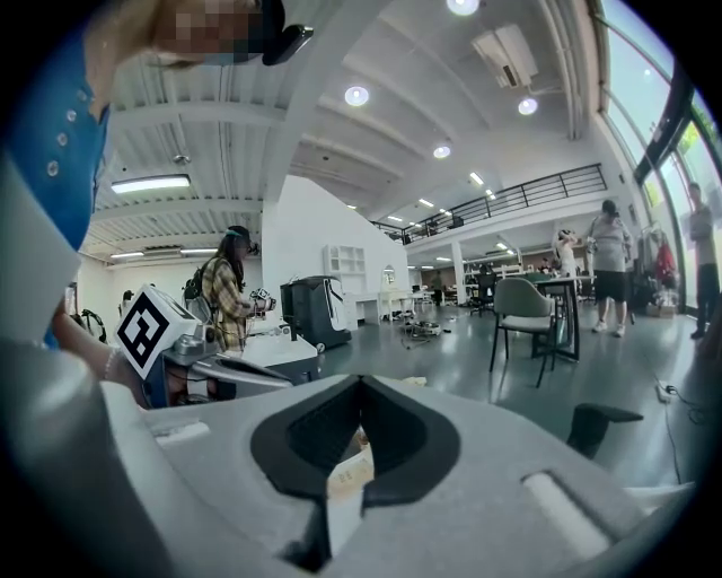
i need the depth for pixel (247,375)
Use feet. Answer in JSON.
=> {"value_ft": 0.5}
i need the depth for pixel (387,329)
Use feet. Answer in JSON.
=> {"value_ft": 11.1}
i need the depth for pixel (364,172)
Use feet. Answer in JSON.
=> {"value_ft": 20.7}
